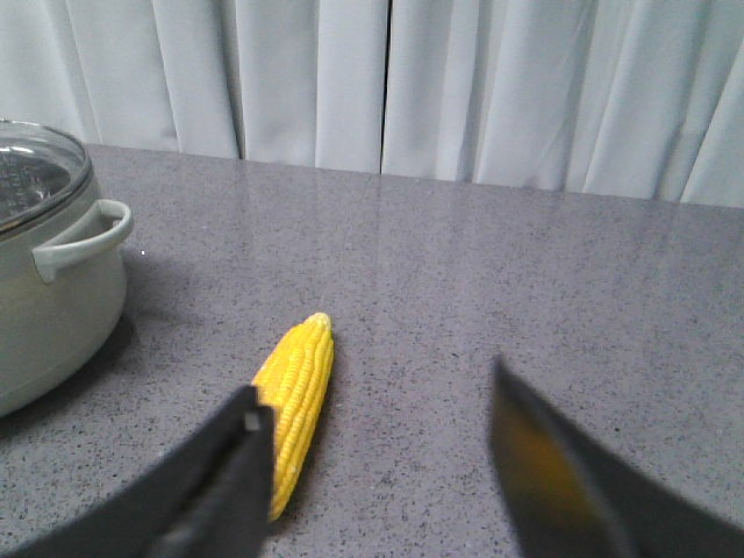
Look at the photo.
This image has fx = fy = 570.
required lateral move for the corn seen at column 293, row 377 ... left
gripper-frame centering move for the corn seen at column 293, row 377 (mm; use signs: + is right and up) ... [-53, -127]
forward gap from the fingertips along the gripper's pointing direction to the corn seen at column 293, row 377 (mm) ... 224
